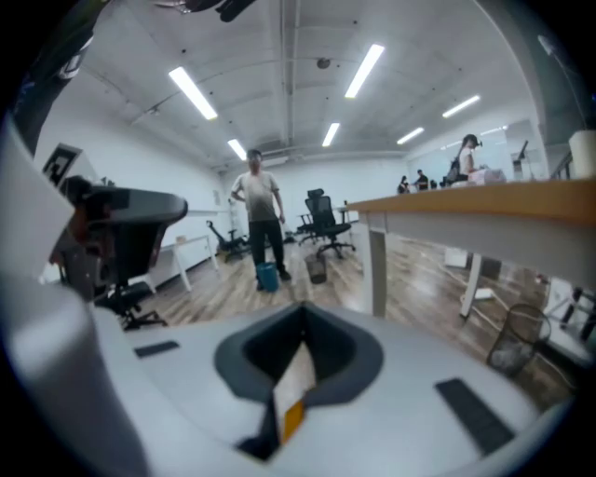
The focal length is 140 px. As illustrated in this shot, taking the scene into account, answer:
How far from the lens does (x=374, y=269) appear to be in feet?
1.146

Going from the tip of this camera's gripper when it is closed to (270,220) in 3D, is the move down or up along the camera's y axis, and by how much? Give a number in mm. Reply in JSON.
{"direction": "up", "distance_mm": 208}

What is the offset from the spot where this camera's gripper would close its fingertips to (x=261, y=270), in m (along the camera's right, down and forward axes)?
(-0.433, 0.339, 1.304)

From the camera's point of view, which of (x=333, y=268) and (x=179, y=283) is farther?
(x=179, y=283)

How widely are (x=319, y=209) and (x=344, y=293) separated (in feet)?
5.268

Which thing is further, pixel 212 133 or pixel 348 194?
pixel 348 194

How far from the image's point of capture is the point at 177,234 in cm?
255.8

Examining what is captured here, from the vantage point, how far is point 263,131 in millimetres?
3570

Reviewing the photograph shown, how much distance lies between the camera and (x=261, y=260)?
1.594 metres

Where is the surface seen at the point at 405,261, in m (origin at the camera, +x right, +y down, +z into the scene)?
(1.197, 0.325, 1.400)

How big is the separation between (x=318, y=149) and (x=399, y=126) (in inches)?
140.44

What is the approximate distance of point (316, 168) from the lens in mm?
5113

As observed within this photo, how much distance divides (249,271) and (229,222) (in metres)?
3.802

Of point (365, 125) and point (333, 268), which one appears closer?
point (333, 268)

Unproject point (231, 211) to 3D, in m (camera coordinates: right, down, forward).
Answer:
(-2.839, -0.894, 5.143)

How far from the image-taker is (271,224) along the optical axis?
63.66 inches

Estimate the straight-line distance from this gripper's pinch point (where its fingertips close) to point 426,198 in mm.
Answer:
181

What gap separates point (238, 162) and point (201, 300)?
4.946m

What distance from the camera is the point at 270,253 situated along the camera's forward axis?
3125 millimetres

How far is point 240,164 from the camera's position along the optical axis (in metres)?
4.897

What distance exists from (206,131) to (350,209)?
4.205 metres

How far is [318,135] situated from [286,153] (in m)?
1.391

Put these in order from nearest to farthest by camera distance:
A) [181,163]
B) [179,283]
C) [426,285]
[426,285], [179,283], [181,163]

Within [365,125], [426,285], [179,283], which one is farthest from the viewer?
[365,125]

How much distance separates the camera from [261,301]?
4.190 ft

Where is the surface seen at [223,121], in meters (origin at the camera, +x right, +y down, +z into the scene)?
(-1.913, -2.681, 2.533)

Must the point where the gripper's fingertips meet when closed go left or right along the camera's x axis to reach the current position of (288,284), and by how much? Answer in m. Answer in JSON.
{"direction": "left", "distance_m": 0.162}
